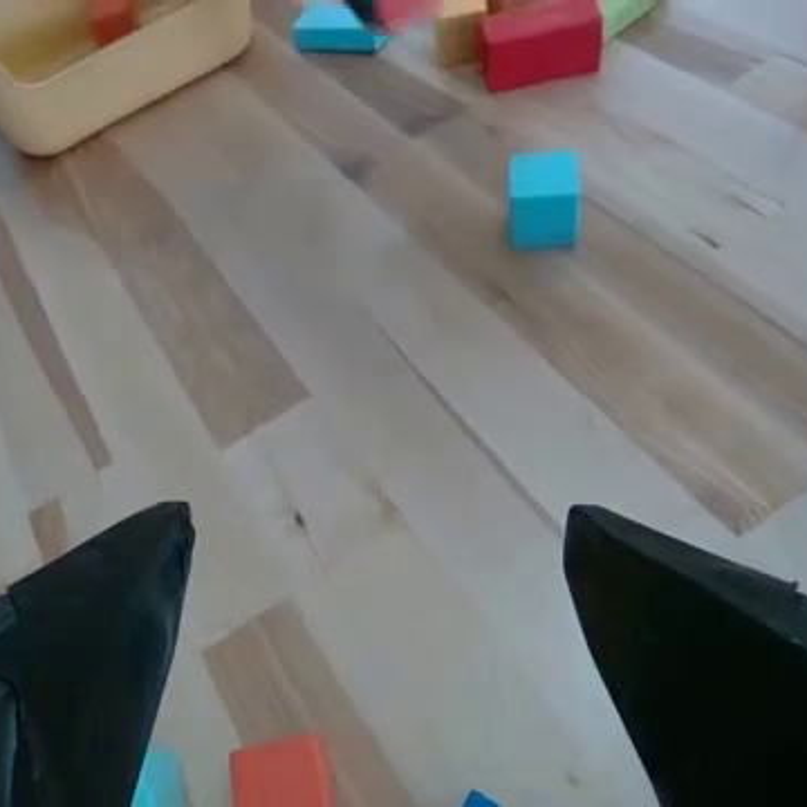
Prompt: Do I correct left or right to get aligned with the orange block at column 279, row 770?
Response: left

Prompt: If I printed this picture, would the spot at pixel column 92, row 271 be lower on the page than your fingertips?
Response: No

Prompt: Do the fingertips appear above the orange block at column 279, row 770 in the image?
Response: Yes

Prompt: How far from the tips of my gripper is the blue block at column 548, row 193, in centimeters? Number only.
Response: 25.5

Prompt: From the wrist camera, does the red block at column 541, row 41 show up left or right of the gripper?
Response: right

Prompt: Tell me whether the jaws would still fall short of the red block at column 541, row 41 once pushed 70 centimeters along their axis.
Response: No

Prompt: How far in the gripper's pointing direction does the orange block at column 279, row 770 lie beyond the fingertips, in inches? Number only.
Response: 2.8

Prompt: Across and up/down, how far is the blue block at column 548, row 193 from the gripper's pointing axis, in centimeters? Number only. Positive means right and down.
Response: [9.3, -3.2]

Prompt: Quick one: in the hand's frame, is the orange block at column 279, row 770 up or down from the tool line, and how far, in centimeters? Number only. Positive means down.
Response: 12.6

